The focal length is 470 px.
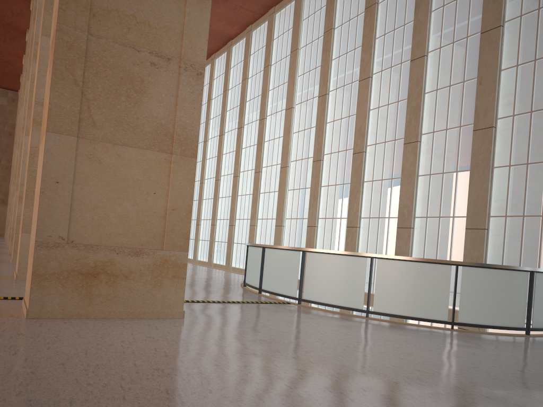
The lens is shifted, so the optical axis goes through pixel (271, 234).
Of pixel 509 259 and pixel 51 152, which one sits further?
pixel 509 259

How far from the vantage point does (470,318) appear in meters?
12.0

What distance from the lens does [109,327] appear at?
856 centimetres

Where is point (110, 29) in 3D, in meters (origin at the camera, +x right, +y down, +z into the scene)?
(-3.23, -4.10, 9.38)

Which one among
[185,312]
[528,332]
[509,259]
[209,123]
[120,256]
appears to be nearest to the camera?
[120,256]

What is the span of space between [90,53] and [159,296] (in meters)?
5.07

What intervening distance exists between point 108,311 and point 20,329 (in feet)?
6.09

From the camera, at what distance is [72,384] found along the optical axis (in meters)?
5.28

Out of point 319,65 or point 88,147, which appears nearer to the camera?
point 88,147

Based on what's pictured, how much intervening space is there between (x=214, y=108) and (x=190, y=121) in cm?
2948

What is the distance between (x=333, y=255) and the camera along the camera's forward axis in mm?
13633

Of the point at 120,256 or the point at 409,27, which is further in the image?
the point at 409,27

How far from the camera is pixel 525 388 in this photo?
685 centimetres

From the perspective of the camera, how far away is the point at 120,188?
955 cm

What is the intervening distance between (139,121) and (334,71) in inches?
672

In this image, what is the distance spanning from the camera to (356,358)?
25.6 ft

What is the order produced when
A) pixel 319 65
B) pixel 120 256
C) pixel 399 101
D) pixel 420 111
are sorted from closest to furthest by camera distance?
pixel 120 256 → pixel 420 111 → pixel 399 101 → pixel 319 65

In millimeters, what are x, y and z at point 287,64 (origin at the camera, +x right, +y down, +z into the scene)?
(992, -10390, 28775)

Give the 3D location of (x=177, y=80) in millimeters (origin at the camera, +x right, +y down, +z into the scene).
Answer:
(-2025, -3303, 10094)

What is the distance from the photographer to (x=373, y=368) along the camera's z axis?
726 cm

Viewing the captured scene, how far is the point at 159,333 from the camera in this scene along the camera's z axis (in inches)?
332

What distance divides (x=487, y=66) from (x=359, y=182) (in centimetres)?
723

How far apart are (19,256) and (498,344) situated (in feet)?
44.5
